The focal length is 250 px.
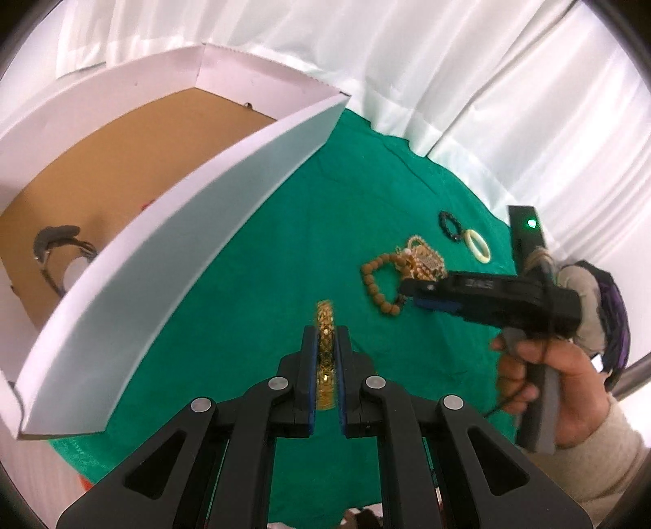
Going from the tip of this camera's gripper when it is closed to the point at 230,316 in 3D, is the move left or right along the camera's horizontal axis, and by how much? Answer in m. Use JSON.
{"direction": "left", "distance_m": 0.074}

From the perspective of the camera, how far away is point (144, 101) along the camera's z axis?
270 mm

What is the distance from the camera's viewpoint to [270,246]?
0.242 metres

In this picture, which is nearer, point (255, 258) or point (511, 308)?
point (511, 308)

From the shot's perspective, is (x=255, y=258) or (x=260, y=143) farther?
(x=255, y=258)

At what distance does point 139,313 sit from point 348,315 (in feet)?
0.587

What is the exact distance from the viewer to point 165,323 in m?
0.163

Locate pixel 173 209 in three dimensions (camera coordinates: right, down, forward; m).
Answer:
(-0.075, -0.029, 0.107)

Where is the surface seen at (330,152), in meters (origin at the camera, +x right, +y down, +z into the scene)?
(0.012, -0.195, 0.390)

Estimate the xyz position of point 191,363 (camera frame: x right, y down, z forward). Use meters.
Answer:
(-0.097, 0.070, 0.158)

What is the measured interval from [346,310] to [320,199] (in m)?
0.151

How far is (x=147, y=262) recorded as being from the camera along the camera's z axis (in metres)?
0.105

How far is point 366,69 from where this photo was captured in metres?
0.455

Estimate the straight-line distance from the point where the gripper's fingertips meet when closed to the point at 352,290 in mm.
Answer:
129

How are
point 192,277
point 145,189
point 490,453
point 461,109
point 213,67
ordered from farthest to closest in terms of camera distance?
point 461,109, point 213,67, point 145,189, point 192,277, point 490,453

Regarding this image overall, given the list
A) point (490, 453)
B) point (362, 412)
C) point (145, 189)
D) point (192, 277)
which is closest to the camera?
point (490, 453)

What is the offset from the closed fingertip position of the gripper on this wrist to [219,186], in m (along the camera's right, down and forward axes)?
(-0.064, -0.085, 0.010)

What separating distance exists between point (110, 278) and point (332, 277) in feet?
0.661

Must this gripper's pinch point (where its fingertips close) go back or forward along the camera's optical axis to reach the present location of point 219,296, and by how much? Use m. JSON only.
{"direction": "forward", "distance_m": 0.064}

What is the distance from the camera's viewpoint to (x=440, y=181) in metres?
0.544

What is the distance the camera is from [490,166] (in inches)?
22.51

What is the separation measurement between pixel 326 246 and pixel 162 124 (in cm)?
30.7

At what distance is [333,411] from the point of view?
0.563ft

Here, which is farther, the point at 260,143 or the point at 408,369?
the point at 408,369

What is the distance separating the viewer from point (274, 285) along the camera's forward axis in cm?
22.2

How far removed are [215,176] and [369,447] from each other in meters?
0.230

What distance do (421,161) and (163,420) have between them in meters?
0.674
